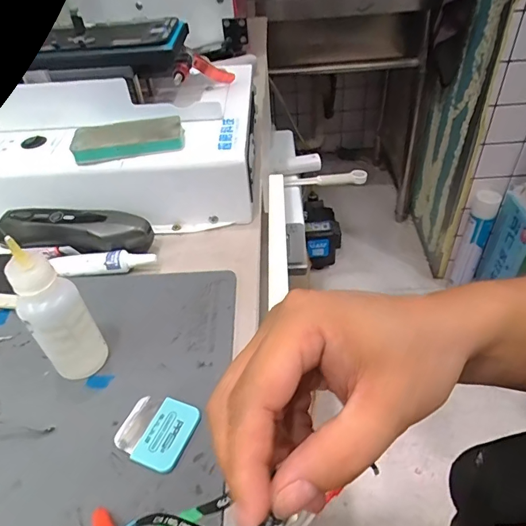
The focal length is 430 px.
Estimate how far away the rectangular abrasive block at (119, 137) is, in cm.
36.7
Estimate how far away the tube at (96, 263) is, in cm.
35.5
